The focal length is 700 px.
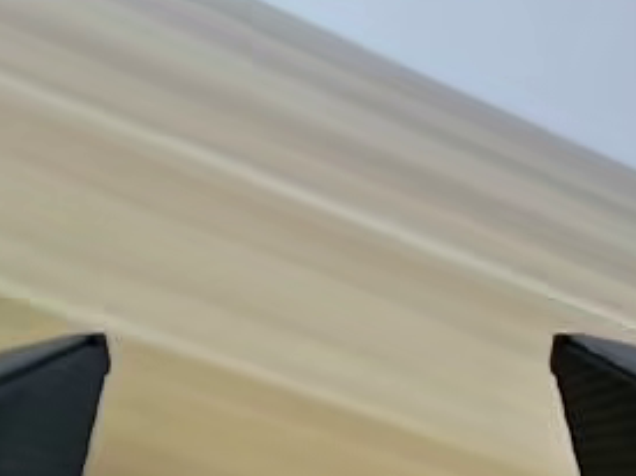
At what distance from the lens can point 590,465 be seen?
8.9 cm

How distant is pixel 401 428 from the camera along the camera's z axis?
0.187 m

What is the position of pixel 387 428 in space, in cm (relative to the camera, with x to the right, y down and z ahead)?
(1.8, 5.0, 18.3)

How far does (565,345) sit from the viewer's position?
97 millimetres

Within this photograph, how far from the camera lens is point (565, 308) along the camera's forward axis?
1.070 feet

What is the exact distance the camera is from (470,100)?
25.84 inches

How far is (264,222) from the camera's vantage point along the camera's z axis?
0.264 meters

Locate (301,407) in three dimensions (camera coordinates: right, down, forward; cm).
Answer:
(-0.4, 4.3, 17.6)

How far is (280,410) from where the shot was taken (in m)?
0.171

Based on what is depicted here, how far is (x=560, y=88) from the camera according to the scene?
2.163ft

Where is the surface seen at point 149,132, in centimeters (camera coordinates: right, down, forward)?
(-6.9, -4.3, 28.6)

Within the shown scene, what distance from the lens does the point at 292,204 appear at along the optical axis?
11.45 inches
